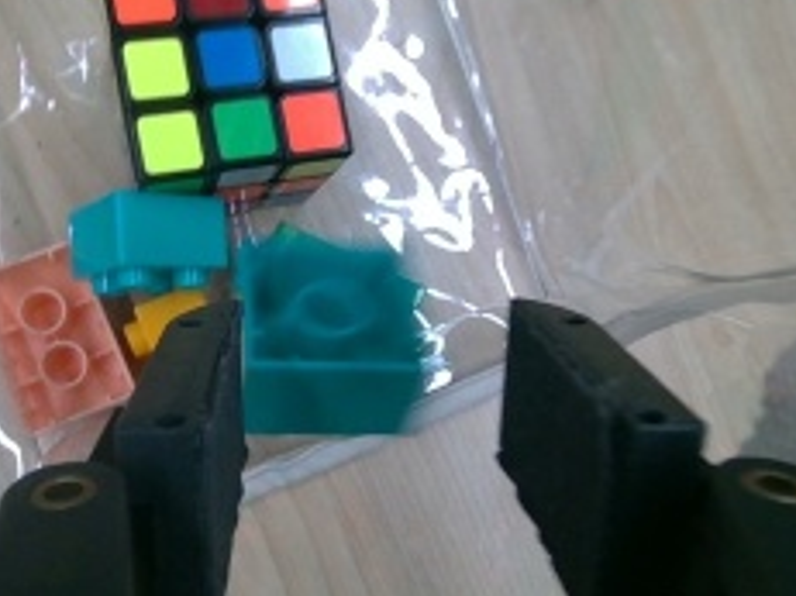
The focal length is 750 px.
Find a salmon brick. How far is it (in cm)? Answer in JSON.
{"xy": [49, 339], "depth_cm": 20.9}
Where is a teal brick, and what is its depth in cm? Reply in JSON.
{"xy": [143, 239], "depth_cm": 18.9}
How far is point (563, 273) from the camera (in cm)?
26.4
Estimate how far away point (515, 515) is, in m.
0.254
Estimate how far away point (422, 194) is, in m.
0.256
